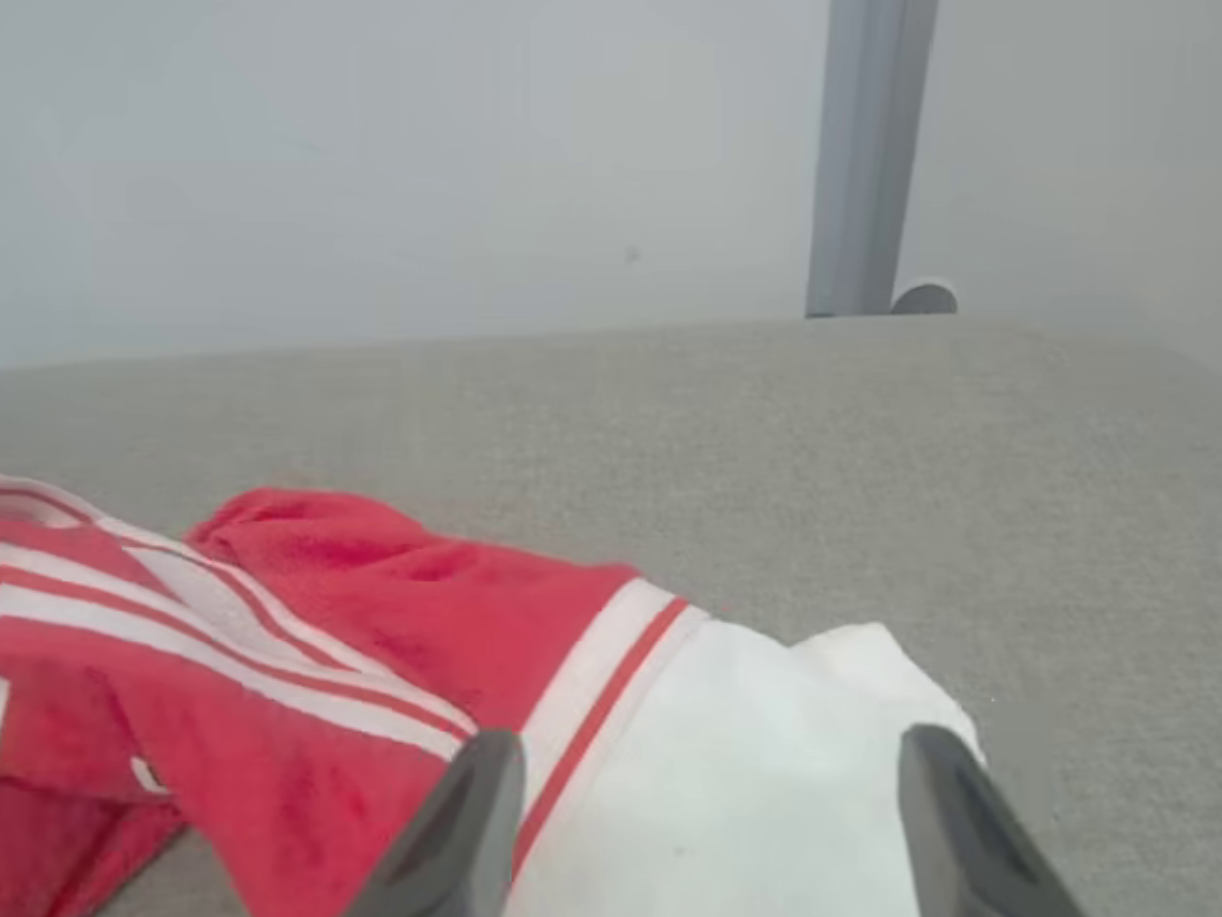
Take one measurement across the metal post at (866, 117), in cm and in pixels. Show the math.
True span ≈ 5.6 cm
Edges: (822, 114), (919, 122)
Span in the image = √((919 − 822)² + (122 − 114)²) = 97 px
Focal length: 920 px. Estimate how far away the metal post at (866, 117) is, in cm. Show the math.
Distance from the camera = focal length × true span / span in the image = 920 × 5.6 / 97 = 53.1 cm
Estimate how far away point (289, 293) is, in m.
0.517
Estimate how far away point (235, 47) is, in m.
0.429
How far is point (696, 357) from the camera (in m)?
0.355
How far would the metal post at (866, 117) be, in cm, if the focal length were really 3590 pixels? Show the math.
Distance from the camera = focal length × true span / span in the image = 3590 × 5.6 / 97 = 207.3 cm
